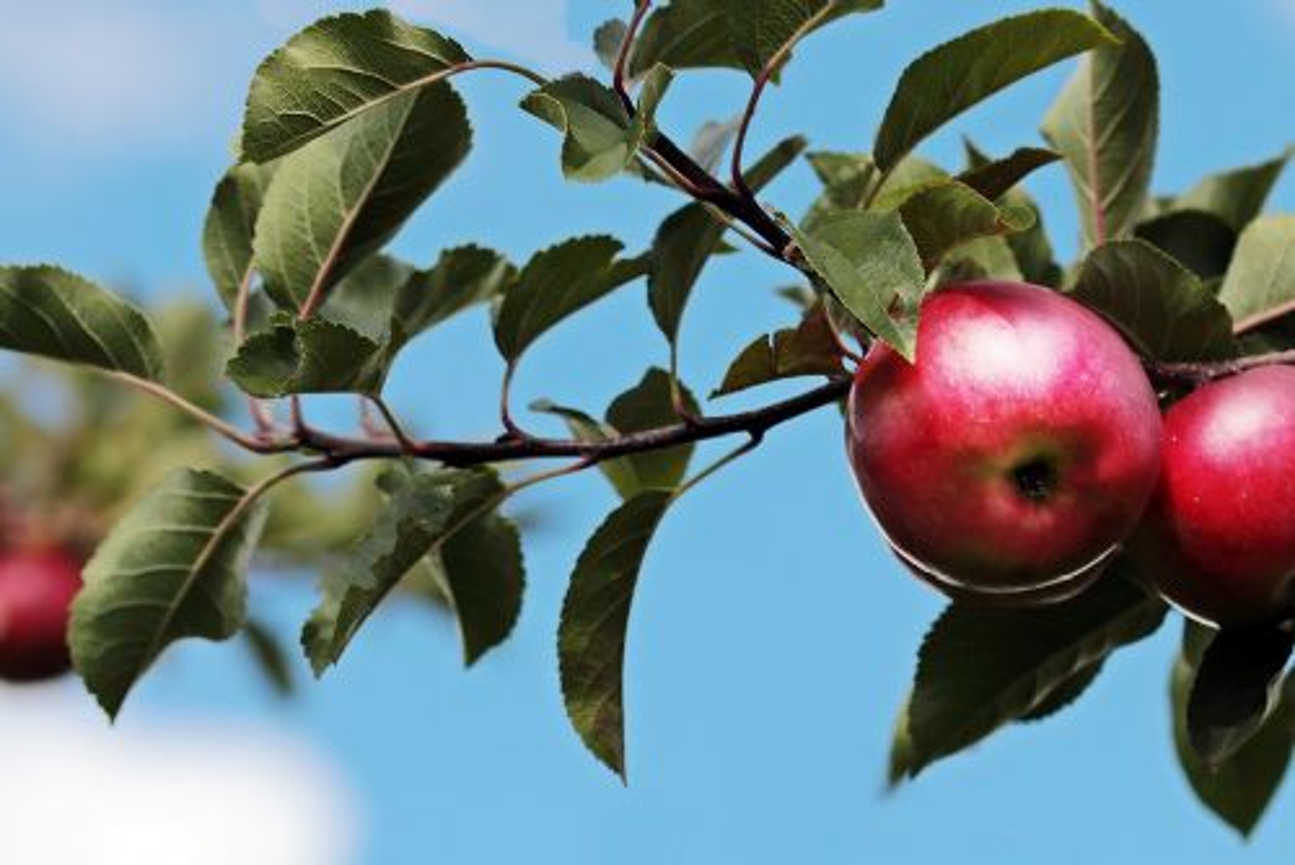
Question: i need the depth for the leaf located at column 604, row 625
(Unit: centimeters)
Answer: 72.6

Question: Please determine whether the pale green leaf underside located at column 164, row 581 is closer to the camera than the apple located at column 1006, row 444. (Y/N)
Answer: N

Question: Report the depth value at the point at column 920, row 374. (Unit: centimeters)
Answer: 64.8

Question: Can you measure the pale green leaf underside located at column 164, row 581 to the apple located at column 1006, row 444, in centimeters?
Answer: 24.5

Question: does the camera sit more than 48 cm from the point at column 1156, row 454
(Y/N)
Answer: Y

